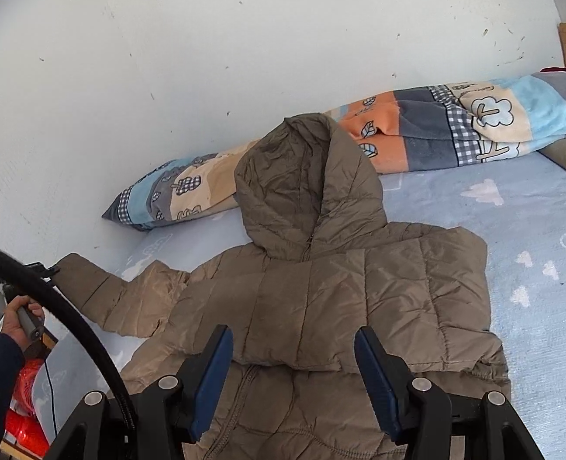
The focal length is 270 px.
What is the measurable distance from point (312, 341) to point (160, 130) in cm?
134.9

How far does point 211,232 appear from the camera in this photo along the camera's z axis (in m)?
0.74

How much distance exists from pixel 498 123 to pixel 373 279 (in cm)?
46.3

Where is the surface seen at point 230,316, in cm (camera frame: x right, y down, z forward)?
(-6.6, 10.5, 31.5)

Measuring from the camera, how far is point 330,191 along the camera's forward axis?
0.42m

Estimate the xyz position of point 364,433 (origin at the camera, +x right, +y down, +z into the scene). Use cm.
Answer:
(6.5, 15.9, 16.0)

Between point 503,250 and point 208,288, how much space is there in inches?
17.15

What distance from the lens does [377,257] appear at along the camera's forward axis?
12.15 inches

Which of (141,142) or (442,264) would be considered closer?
(442,264)

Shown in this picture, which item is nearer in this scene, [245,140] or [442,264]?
[442,264]

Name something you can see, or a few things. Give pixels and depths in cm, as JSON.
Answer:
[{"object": "brown quilted puffer jacket", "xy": [340, 309], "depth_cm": 26.2}]

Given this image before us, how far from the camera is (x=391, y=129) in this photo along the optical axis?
552mm

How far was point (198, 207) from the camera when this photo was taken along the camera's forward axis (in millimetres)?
824

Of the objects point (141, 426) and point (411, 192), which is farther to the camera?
point (411, 192)

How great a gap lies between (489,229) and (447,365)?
27.2 centimetres

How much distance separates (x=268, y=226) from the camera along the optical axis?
0.49 m

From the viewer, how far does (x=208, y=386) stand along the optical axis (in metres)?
0.08

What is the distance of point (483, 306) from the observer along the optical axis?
0.20 metres
